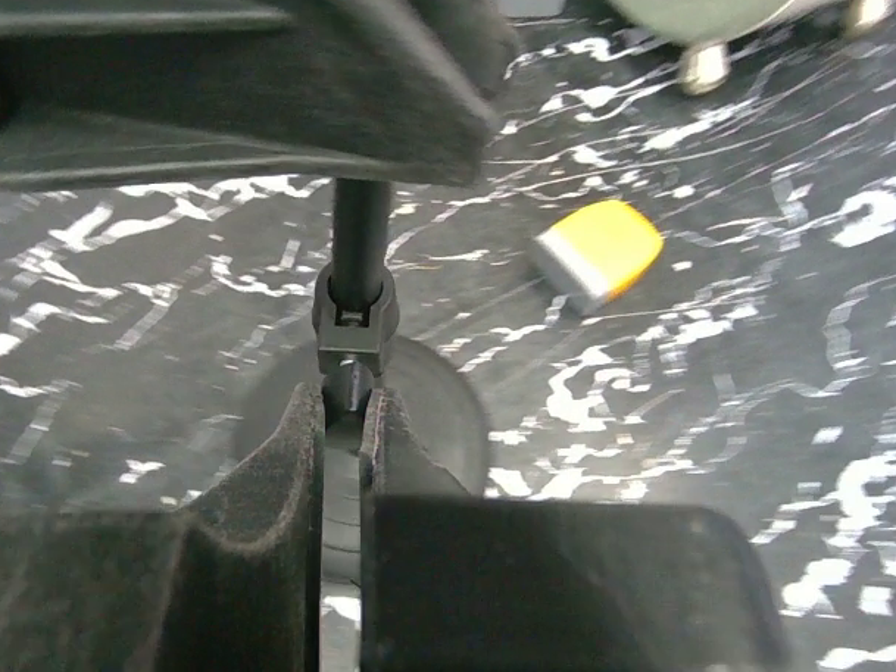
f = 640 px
- Quick check: the black stand near [355, 359] or the small yellow block, which is closer to the claw?
- the black stand
